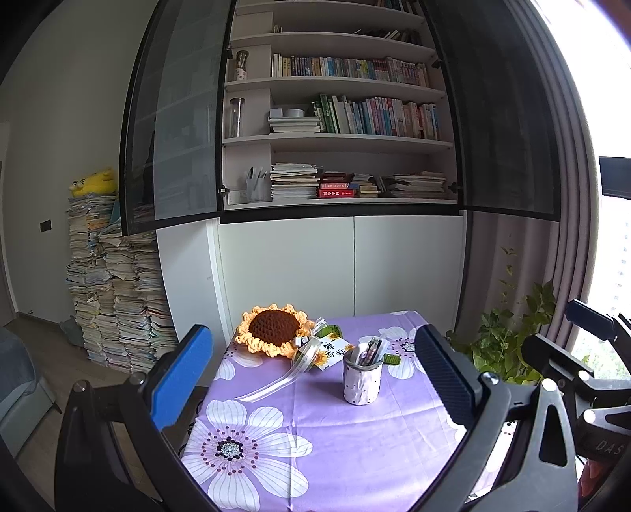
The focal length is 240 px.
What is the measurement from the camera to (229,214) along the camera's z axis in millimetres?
889

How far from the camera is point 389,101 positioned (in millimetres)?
953

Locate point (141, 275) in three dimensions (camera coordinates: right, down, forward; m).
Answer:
(-0.812, 0.081, 0.902)

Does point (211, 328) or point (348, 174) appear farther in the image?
point (348, 174)

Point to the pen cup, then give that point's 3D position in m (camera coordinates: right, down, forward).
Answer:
(362, 380), at (0.079, 0.215, 0.380)

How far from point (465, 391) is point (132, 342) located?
57.46 inches

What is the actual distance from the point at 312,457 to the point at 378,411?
154mm

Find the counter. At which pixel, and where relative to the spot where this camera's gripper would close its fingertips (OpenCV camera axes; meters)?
(355, 452), offset (0.060, 0.274, 0.157)

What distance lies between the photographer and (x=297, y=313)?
67.4 centimetres

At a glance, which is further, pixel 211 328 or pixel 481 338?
pixel 211 328

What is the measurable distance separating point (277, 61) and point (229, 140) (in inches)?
18.92

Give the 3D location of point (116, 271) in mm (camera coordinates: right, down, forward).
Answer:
(-1008, 73, 903)

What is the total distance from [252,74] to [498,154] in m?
1.074

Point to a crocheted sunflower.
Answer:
[272, 327]

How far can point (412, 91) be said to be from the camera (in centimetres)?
88.7

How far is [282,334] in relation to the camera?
57.7cm

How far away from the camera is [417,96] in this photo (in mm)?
924

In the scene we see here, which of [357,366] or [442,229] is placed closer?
[357,366]

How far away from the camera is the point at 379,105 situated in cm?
95.5

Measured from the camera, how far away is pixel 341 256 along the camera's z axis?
93.7 cm
